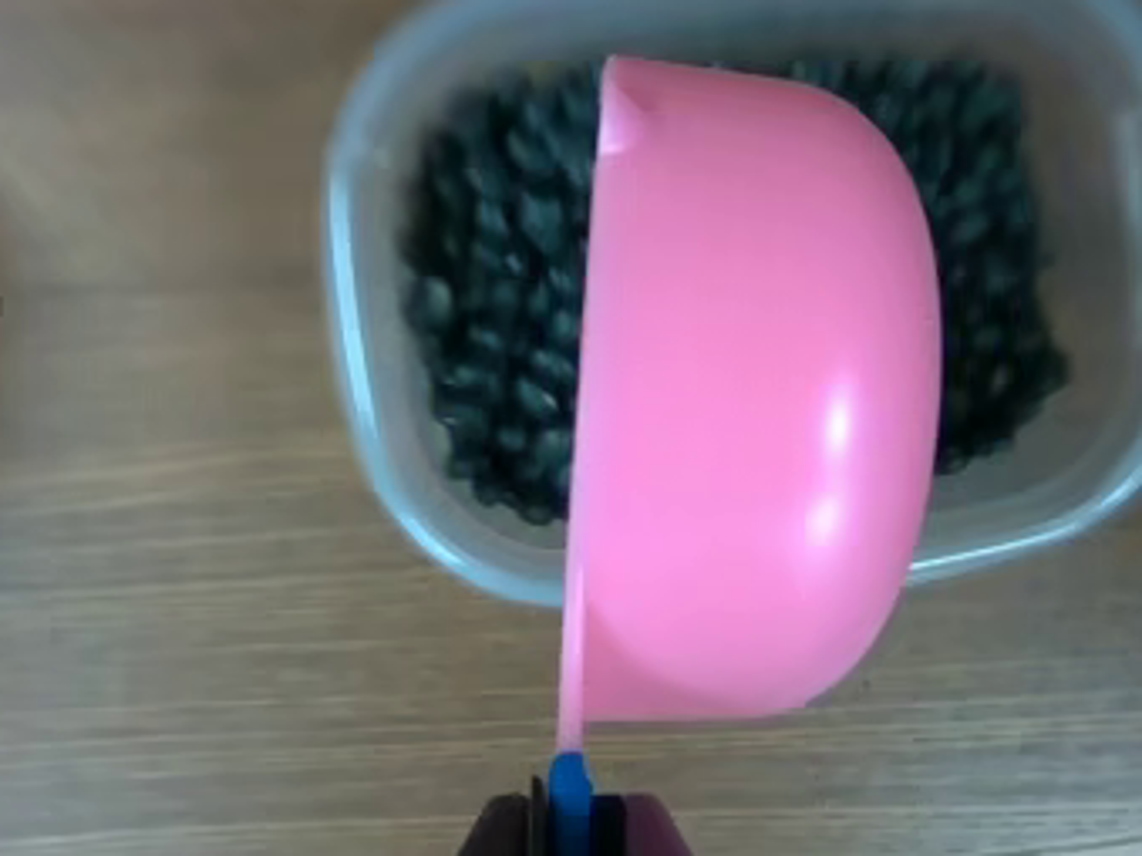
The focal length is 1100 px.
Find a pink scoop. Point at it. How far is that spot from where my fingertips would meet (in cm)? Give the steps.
Where the fingertips would meet: pixel (576, 850), depth ≈ 9.5 cm
Pink scoop: pixel (759, 406), depth ≈ 9.0 cm
Forward = object depth − fingertip depth = 9.0 − 9.5 = -0.5 cm
Right of the fingertips ≈ 1.5 cm
Down from the fingertips ≈ -3.8 cm
Total distance = √(forward² + right² + down²) = √((-0.5)² + 1.5² + (-3.8)²) = 4.1 cm
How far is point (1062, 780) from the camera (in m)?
0.29
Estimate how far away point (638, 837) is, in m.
0.08
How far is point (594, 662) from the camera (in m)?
0.09
